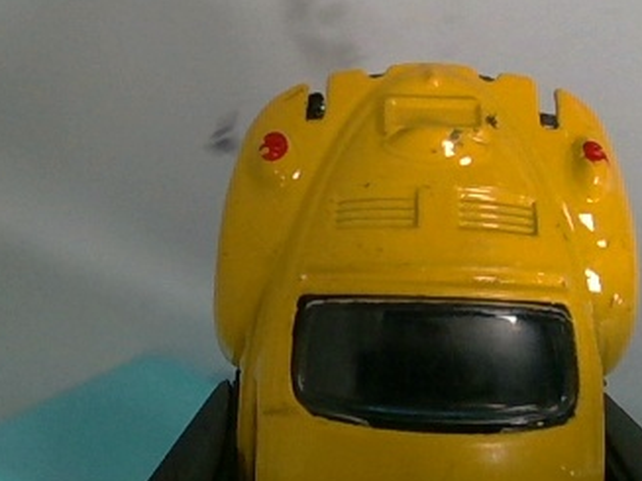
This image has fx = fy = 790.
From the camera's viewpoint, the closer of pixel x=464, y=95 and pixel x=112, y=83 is pixel x=464, y=95.
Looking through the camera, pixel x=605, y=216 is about 3.3 inches away.
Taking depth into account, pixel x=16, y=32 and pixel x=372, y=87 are 8.9 inches apart.
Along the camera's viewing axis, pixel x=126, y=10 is 10.3 inches out.
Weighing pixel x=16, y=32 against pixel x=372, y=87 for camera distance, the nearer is pixel x=372, y=87.
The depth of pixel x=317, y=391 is 2.9 inches.
